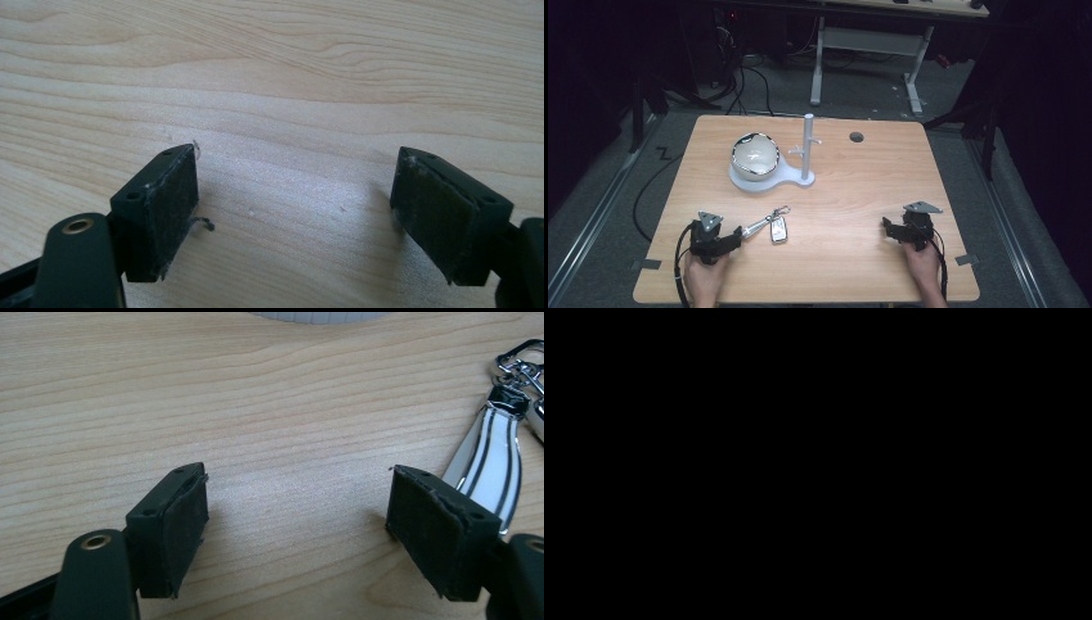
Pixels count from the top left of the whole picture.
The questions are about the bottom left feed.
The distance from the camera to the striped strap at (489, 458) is 11.2 cm.
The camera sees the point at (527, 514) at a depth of 10.5 cm.
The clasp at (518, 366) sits 13.9 cm from the camera.
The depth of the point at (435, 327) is 16.4 cm.
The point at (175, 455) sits 11.7 cm from the camera.
